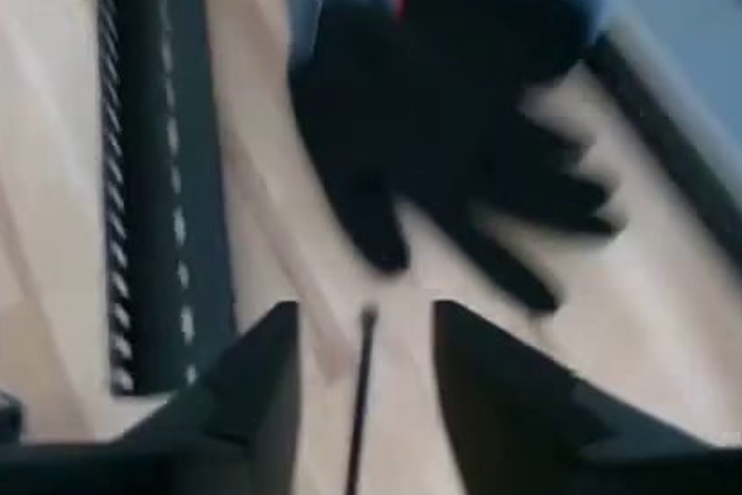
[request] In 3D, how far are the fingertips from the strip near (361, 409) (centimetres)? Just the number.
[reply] 17.7
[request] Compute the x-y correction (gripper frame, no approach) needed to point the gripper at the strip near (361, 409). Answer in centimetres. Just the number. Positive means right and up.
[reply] (0.7, -11.9)
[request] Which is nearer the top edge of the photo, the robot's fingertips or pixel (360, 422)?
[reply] the robot's fingertips
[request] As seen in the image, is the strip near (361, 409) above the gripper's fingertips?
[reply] no
